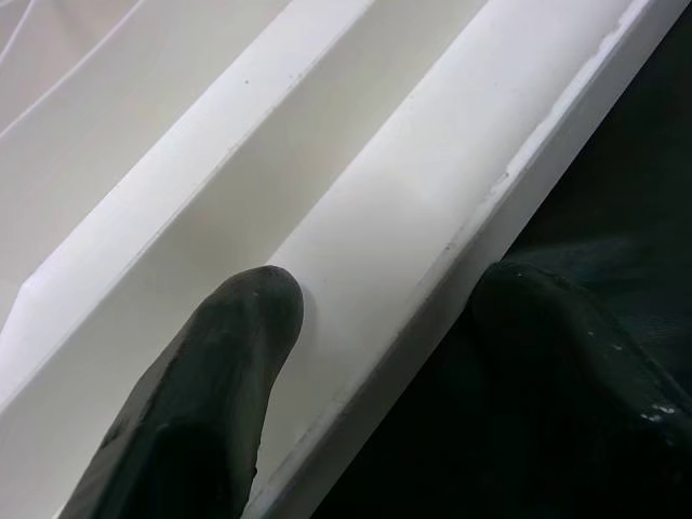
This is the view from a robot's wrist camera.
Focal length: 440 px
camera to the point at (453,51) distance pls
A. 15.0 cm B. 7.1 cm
A
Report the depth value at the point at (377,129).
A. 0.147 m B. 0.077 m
A
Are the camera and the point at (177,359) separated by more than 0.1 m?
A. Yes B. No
B
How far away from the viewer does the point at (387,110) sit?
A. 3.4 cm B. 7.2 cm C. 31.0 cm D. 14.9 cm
D
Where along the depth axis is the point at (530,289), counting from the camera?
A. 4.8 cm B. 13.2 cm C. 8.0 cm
C
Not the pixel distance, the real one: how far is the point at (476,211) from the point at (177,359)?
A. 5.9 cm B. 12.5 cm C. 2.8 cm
A
